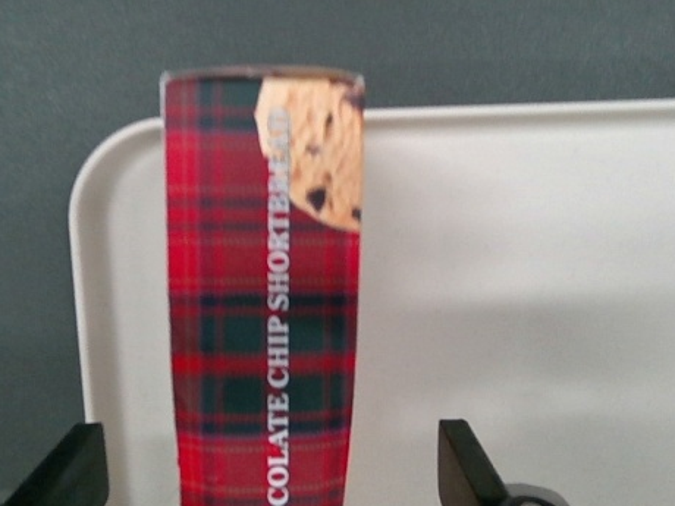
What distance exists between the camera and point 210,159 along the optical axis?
10.4cm

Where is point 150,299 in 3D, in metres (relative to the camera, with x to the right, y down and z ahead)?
(-0.066, 0.016, 0.197)

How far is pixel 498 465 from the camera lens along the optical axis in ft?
0.712

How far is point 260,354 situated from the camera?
0.361 feet

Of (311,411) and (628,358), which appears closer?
(311,411)

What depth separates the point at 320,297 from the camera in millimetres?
111

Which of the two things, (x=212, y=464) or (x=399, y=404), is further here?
(x=399, y=404)

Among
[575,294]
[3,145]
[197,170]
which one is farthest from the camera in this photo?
[575,294]

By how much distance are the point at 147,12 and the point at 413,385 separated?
0.163 m

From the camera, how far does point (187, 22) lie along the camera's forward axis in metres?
0.194

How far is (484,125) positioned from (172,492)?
6.85 inches

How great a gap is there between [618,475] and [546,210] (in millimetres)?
105

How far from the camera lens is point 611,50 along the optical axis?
211 mm

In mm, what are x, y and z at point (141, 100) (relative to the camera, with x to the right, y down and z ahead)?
(-69, -54, 195)

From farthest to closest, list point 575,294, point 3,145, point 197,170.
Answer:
1. point 575,294
2. point 3,145
3. point 197,170

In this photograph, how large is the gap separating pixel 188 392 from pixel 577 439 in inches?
6.56

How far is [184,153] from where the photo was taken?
105 millimetres

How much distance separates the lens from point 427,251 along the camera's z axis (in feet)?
0.678

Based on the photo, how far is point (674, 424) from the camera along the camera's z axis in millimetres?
222

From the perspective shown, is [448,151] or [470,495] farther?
[448,151]

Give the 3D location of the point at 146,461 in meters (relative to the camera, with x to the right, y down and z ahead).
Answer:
(-0.069, 0.075, 0.202)

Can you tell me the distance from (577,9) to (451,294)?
0.372 ft

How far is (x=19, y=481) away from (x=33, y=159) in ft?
0.385
